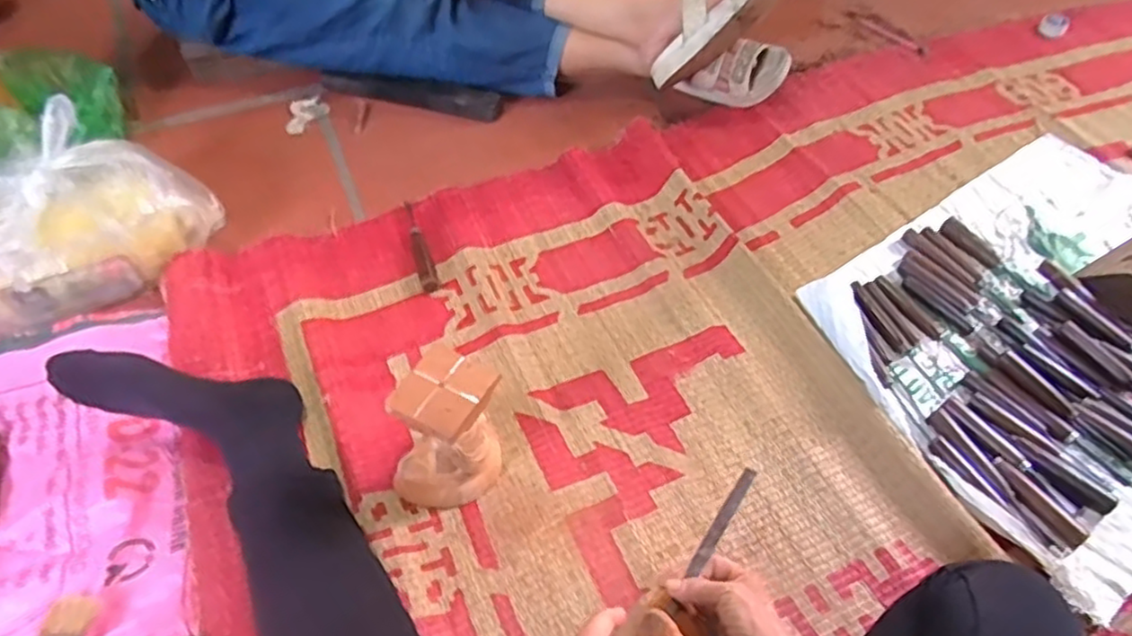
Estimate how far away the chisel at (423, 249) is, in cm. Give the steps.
Edge pixels: (407, 202), (432, 292)
Actual span: about 12.4 cm
Span in pixels = sqrt((432 - 407)^2 + (292 - 202)^2) = 93 px
Focal length: about 690 px
Distance from the camera = focal length * actual span / span in pixels = 690 * 12.4 / 93 = 92.0 cm
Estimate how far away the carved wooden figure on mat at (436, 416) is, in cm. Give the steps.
Edge pixels: (439, 344), (439, 509)
Actual span: about 15.9 cm
Span in pixels = 509 - 344 = 165 px
Distance from the camera = focal length * actual span / span in pixels = 690 * 15.9 / 165 = 66.5 cm
